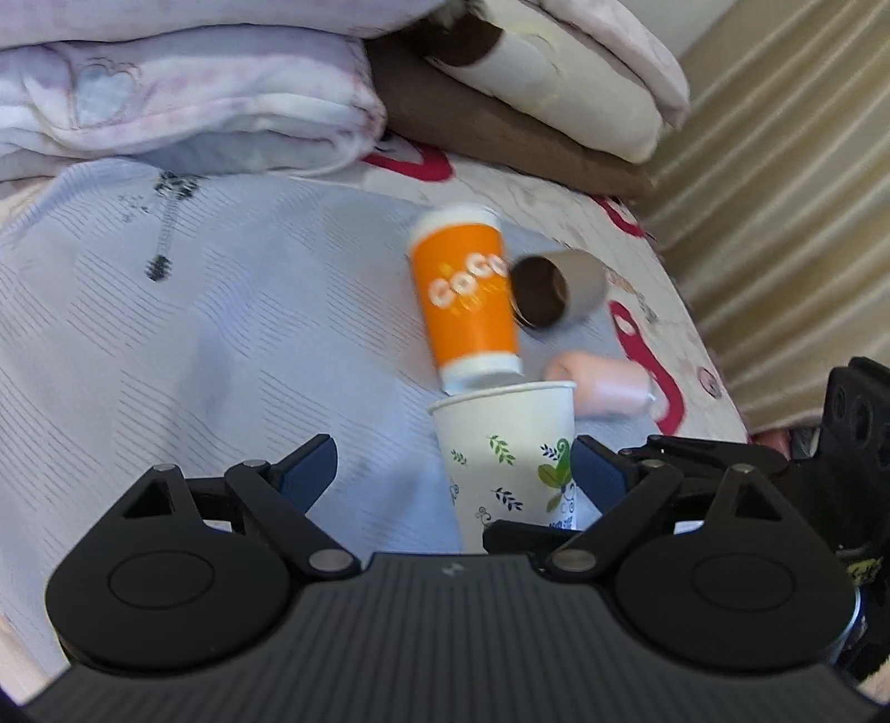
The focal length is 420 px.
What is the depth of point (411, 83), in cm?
43.1
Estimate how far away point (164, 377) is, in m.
0.200
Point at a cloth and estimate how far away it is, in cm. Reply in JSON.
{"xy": [221, 89], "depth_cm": 24.0}
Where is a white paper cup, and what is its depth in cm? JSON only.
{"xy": [505, 440], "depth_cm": 15.4}
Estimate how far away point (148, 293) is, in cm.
21.8
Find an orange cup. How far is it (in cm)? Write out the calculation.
Location: (455, 249)
Endpoints: (420, 305), (509, 288)
Size in the image = sqrt((509 - 420)^2 + (305 - 288)^2) = 91 px
Real size: about 6.8 cm
Depth = focal length * real size / size in the image = 420 * 6.8 / 91 = 31.4 cm
